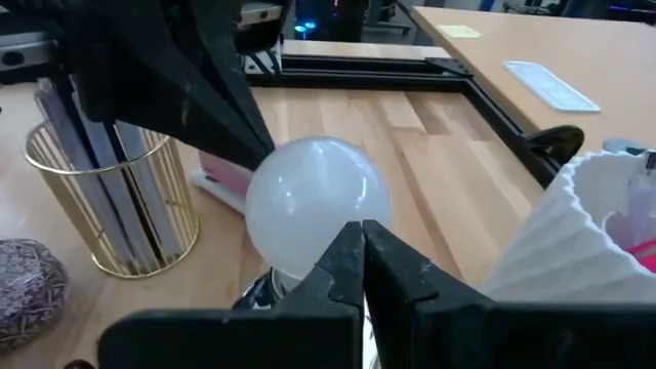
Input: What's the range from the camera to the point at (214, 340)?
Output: I'd say 0.034m.
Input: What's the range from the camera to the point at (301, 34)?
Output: I'd say 2.269m.
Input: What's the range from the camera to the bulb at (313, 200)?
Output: I'd say 0.113m.
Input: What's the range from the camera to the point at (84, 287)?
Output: I'd say 0.227m.
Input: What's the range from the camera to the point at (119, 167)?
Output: I'd say 0.179m.
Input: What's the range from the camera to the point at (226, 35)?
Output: I'd say 0.144m.
